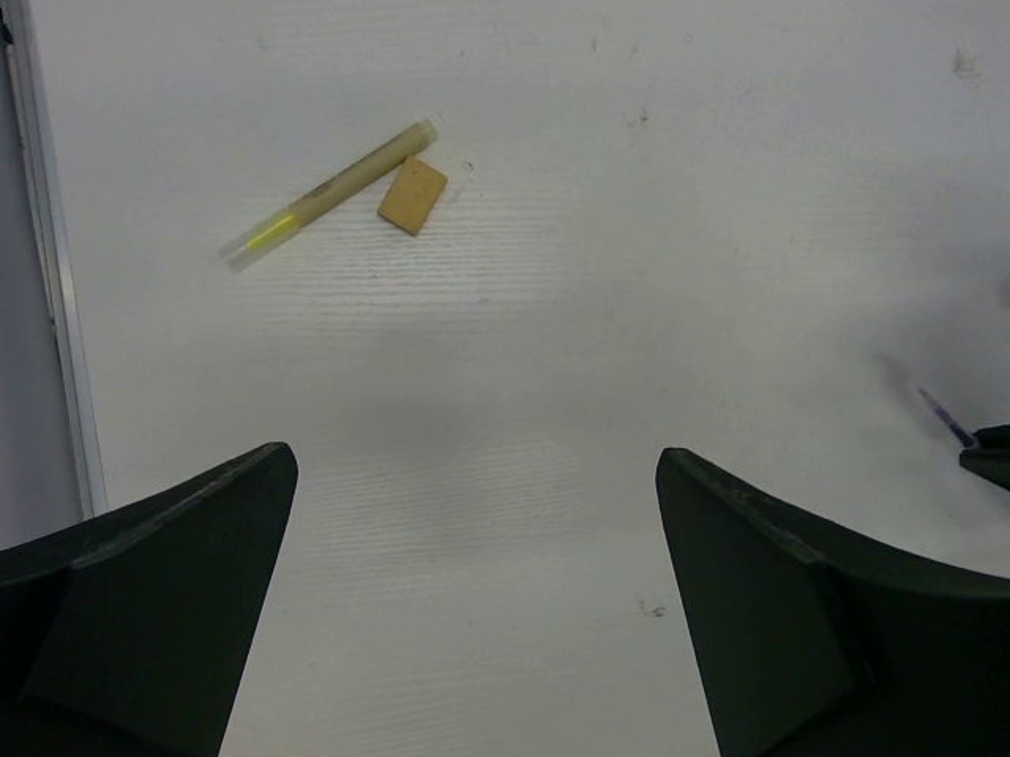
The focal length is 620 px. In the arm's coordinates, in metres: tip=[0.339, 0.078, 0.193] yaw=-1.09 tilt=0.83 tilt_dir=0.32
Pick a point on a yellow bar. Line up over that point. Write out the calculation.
Yellow bar: pixel (329, 196)
Spot straight below the gripper: (431, 397)
Gap right in the picture ≈ -0.049 m
Gap up in the picture ≈ 0.099 m
Picture right, in the arm's axes = (cos(yaw), sin(yaw)) = (cos(-1.09), sin(-1.09)) = (0.462, -0.887)
Picture up, in the arm's axes = (-sin(yaw), cos(yaw)) = (0.887, 0.462)
Move = gap right × picture right + gap up × picture up = -0.049 × (0.462, -0.887) + 0.099 × (0.887, 0.462) = (0.065, 0.089) m
Goal = tip + move = (0.339, 0.078) + (0.065, 0.089) = (0.404, 0.167) m
Length of the move = √(0.065² + 0.089²) = 0.110 m
Already lined up (within 0.02 m)? 0.110 ≥ 0.02, so no
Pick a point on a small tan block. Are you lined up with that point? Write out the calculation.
Small tan block: pixel (412, 197)
Spot straight below the gripper: (431, 397)
Gap right in the picture ≈ -0.009 m
Gap up in the picture ≈ 0.099 m
Picture right, in the arm's axes = (cos(yaw), sin(yaw)) = (cos(-1.09), sin(-1.09)) = (0.462, -0.887)
Picture up, in the arm's axes = (-sin(yaw), cos(yaw)) = (0.887, 0.462)
Move = gap right × picture right + gap up × picture up = -0.009 × (0.462, -0.887) + 0.099 × (0.887, 0.462) = (0.084, 0.054) m
Goal = tip + move = (0.339, 0.078) + (0.084, 0.054) = (0.423, 0.132) m
Length of the move = √(0.084² + 0.054²) = 0.100 m
Lined up (within 0.02 m)? 0.100 ≥ 0.02, so no
